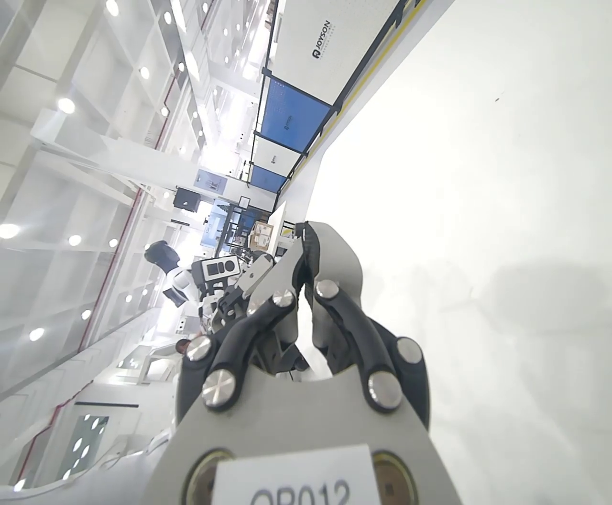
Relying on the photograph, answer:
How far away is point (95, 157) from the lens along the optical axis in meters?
3.727

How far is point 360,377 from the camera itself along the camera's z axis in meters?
0.061

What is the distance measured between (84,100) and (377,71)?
4.841m

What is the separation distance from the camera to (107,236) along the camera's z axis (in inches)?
184.69

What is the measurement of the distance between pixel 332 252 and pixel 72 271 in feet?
20.176

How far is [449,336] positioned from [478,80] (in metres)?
0.260

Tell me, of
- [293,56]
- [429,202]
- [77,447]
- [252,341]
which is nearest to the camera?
[252,341]

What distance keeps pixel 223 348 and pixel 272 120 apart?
3.759 meters

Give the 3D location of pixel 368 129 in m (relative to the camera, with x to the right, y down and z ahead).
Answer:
(0.122, -0.229, 0.446)

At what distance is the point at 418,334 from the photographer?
209mm

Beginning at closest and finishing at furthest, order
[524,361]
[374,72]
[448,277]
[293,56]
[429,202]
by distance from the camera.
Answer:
1. [524,361]
2. [448,277]
3. [429,202]
4. [374,72]
5. [293,56]

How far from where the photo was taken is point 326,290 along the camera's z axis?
0.084m

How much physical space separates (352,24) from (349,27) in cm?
4.0

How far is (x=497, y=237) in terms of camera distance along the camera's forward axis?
0.170 metres

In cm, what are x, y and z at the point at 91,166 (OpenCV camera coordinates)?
(-398.5, -132.7, 383.4)

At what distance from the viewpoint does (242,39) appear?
198.51 inches

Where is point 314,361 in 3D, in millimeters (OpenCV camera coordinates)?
(8, 217, 382)

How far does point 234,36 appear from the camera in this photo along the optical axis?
5020 millimetres

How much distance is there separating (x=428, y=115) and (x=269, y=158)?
14.036ft

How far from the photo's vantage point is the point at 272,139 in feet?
12.132

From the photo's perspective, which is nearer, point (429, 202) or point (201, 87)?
point (429, 202)
